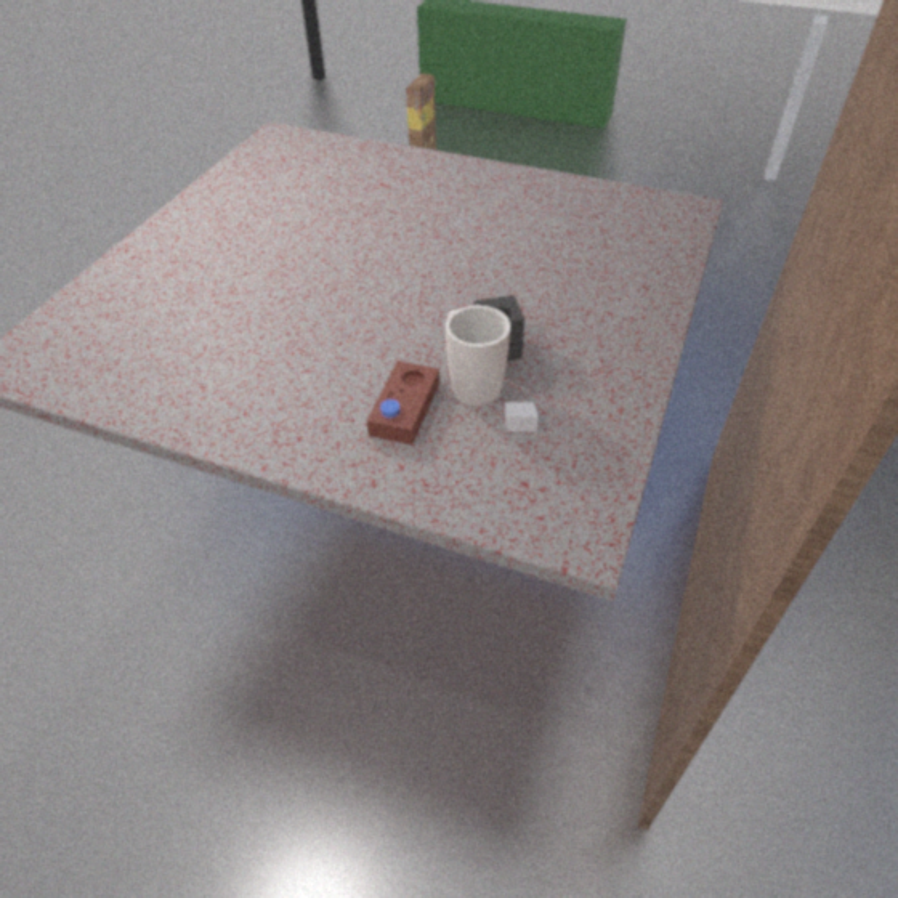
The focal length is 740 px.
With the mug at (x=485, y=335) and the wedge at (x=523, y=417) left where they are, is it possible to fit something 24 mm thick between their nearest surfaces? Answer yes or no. no
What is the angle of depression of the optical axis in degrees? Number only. 48
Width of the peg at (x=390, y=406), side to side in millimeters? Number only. 26
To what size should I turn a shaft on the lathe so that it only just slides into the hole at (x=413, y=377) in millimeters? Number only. 33
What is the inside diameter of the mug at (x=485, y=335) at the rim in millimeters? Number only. 81
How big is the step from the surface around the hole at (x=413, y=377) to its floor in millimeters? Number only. 10
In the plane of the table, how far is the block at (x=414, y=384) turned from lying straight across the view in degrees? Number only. 74
